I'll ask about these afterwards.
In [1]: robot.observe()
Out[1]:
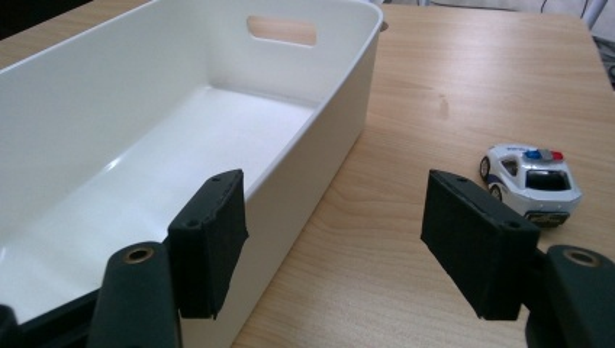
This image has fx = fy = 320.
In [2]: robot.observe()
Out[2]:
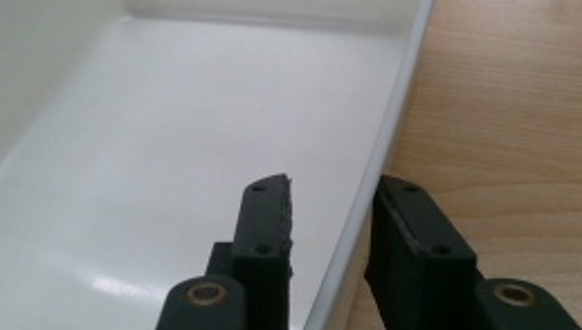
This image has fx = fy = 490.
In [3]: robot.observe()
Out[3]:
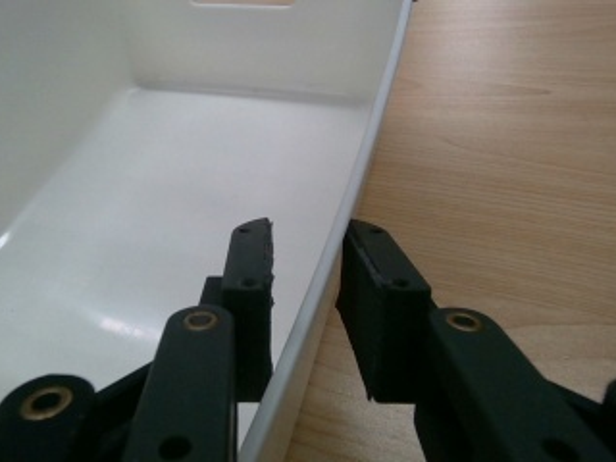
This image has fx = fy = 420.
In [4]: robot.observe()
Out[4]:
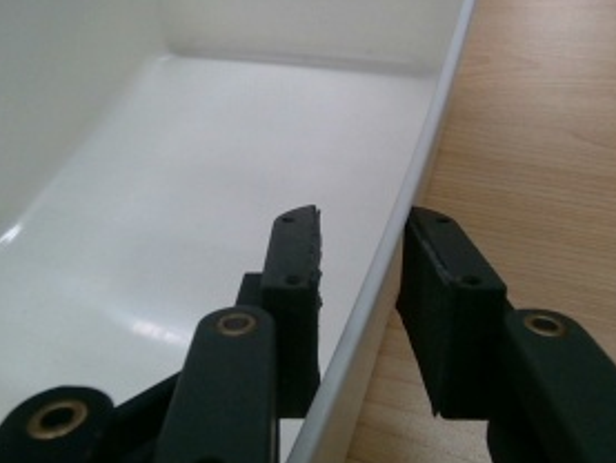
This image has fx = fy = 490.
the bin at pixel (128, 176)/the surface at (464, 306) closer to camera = The surface at (464, 306).
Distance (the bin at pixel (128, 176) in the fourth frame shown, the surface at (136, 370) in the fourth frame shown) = 10.3 centimetres.
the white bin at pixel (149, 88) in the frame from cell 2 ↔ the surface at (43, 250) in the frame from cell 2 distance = 9.7 centimetres.
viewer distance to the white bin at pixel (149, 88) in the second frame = 25.4 centimetres.
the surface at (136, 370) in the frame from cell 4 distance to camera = 17.9 centimetres.
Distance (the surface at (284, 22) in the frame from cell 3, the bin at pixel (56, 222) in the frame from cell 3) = 17.1 centimetres.
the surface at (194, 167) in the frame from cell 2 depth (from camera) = 21.9 centimetres.
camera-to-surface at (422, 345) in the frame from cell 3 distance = 7.7 centimetres.
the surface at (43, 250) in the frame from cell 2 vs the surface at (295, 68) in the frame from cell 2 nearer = The surface at (43, 250) in the frame from cell 2.
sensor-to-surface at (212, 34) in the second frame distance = 27.5 centimetres.
